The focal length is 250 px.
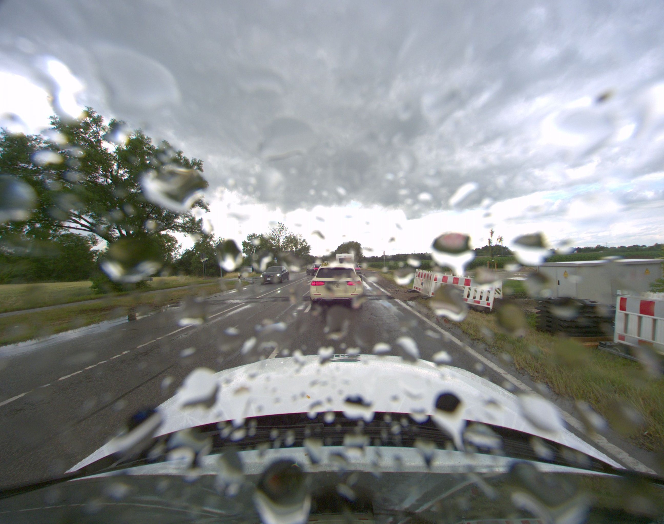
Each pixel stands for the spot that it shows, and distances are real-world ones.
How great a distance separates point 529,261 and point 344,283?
49255 millimetres

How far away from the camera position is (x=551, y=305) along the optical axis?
5865 mm

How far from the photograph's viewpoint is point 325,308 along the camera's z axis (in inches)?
309

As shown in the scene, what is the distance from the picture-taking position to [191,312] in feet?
27.9

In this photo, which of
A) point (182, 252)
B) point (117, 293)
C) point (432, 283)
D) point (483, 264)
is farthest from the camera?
point (182, 252)

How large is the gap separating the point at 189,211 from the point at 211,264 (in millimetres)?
38942

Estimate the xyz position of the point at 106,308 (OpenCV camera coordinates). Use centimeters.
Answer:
(-1007, 207, 1090)

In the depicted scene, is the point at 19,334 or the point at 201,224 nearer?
the point at 19,334

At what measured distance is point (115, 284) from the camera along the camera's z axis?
58.6ft

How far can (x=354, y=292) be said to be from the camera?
25.6 ft

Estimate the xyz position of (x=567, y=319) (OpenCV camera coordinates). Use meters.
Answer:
(5.15, 1.30, 5.54)

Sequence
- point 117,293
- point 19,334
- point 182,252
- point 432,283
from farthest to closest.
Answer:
point 182,252
point 117,293
point 432,283
point 19,334

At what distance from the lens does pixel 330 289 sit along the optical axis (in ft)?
25.7

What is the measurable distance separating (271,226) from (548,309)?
5915 cm

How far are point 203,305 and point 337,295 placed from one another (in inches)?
231

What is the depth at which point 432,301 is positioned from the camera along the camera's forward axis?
29.1ft

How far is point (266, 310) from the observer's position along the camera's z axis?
798 cm

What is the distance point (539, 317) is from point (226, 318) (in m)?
8.17

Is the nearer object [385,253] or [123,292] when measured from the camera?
[123,292]

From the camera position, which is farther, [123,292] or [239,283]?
[239,283]

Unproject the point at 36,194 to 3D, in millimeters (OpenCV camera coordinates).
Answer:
(-17081, -3729, 14122)

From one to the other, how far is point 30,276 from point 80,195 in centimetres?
6870

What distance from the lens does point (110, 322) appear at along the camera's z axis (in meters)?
7.93
